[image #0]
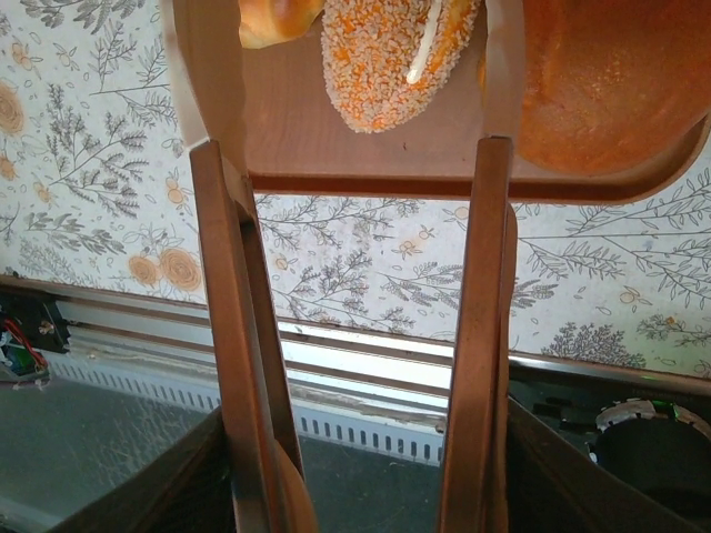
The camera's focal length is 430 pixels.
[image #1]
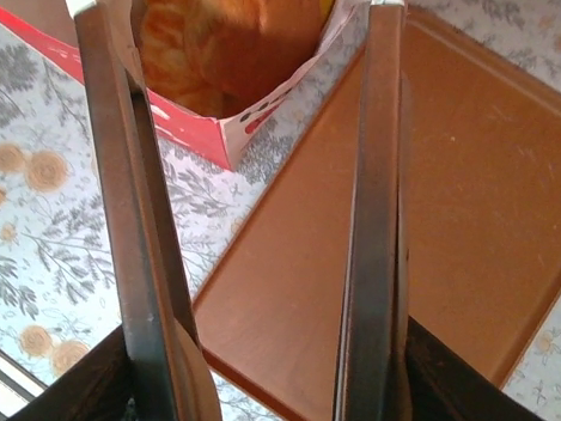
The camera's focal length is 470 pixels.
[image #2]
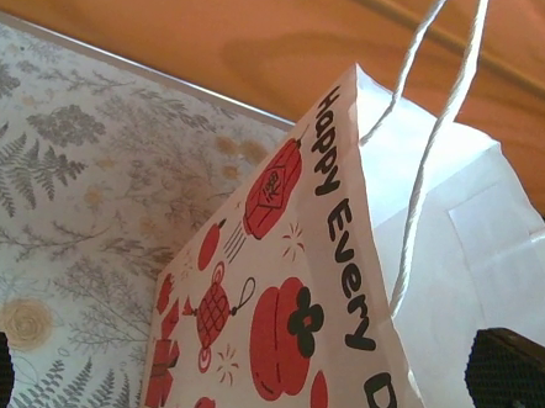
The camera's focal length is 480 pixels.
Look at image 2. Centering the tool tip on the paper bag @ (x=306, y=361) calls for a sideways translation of 2.9 cm to the right.
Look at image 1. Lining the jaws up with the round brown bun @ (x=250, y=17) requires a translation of 0.6 cm to the left and 3.3 cm up.
